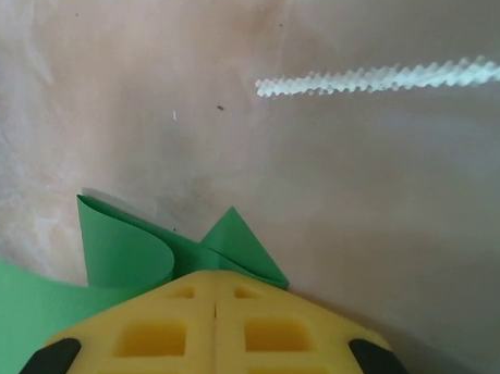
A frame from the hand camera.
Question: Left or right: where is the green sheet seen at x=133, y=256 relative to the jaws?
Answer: left

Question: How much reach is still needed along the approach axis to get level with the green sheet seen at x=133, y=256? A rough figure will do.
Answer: approximately 0.02 m

